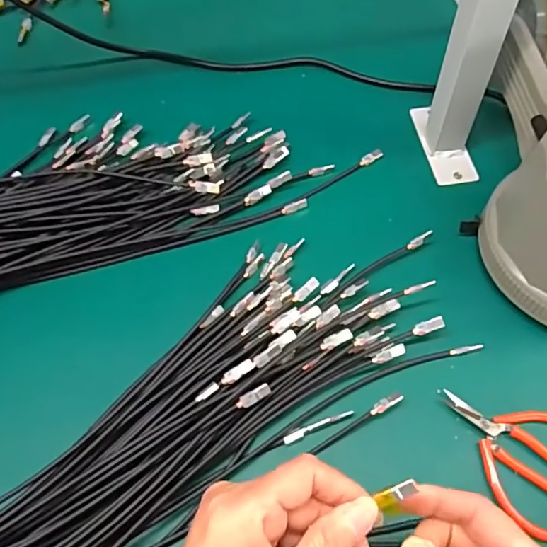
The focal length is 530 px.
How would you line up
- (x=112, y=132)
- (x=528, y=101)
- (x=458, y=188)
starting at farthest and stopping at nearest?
(x=112, y=132) > (x=458, y=188) > (x=528, y=101)

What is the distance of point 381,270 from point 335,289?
0.137ft

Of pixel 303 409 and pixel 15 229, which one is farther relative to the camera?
pixel 15 229

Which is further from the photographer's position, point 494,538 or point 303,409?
point 303,409

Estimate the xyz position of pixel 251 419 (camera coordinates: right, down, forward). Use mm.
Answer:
(-13, 100, 358)

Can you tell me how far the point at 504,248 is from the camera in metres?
0.392

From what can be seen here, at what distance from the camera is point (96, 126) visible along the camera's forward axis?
536mm

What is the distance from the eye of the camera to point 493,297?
1.323ft

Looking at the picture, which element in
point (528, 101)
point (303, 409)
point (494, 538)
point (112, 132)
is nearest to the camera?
point (494, 538)

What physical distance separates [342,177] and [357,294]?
0.417 feet

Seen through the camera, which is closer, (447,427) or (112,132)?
(447,427)

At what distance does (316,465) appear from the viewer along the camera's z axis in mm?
230

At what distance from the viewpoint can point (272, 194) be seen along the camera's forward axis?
469mm

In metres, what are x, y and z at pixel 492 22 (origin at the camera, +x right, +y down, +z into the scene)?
(0.160, -0.180, 0.377)

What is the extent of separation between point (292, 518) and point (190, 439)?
13.2 centimetres

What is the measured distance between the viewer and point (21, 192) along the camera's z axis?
48.6cm

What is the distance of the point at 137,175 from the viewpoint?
461 mm

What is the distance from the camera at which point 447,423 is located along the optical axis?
358mm

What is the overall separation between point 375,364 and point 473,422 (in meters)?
0.078

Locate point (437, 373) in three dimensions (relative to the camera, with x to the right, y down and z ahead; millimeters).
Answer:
(122, 74, 376)

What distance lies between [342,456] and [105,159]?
33.8 cm

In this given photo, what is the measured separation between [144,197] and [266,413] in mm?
222

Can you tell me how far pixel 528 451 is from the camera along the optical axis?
0.342 meters
